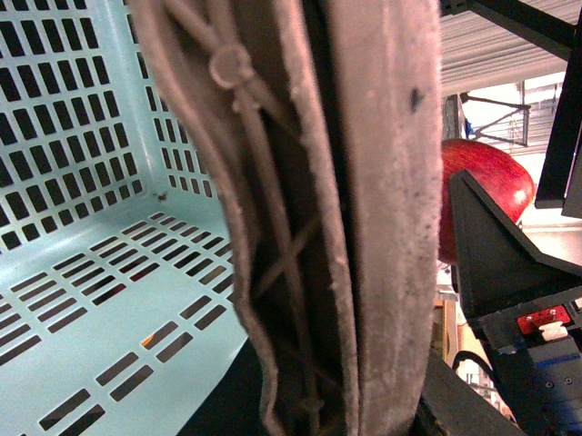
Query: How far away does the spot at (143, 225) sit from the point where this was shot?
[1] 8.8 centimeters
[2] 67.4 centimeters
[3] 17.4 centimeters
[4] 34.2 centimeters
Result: [4]
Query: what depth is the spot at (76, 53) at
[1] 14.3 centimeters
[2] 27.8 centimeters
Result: [2]
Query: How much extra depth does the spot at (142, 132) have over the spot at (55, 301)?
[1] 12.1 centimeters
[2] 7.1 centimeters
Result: [2]
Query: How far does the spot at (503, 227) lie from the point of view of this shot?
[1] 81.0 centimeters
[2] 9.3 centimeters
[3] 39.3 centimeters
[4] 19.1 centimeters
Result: [4]
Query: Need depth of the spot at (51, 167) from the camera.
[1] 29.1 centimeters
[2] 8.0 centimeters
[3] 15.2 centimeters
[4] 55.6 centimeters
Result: [1]
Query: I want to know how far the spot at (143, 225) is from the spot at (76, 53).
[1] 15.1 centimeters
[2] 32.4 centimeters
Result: [1]
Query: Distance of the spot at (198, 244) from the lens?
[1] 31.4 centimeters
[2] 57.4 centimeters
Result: [1]
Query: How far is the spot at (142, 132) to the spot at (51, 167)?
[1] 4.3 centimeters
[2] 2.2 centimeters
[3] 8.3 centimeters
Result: [3]
